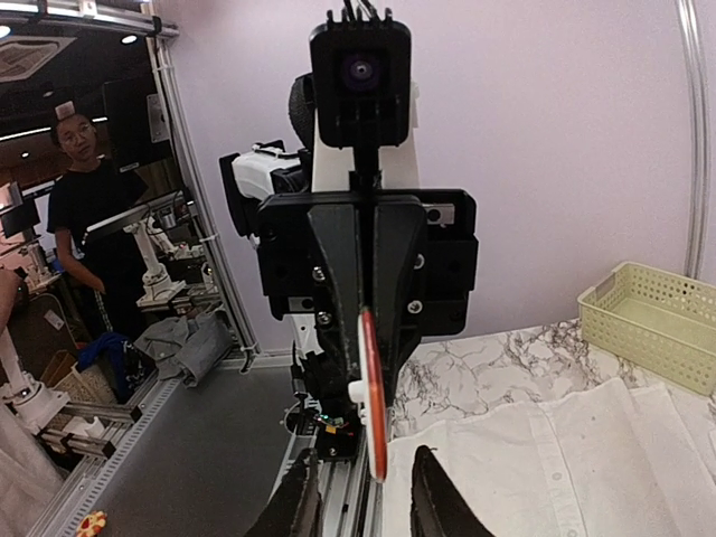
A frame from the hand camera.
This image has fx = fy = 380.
* **3D distance between the spot at [192, 378] and the spot at [144, 442] (mm):** 190
* **deeper object, the spot at [634, 449] vs the spot at [192, 378]:** spot at [192, 378]
* **the spot at [194, 253] observed depth (mm):** 1201
* **extra depth of the spot at [75, 371] over the spot at [528, 508] (mm):** 664
* **line length the spot at [194, 253] to the spot at [528, 508] (mm):** 1180
* **distance the spot at [591, 336] to the spot at [634, 449] (mm):** 252
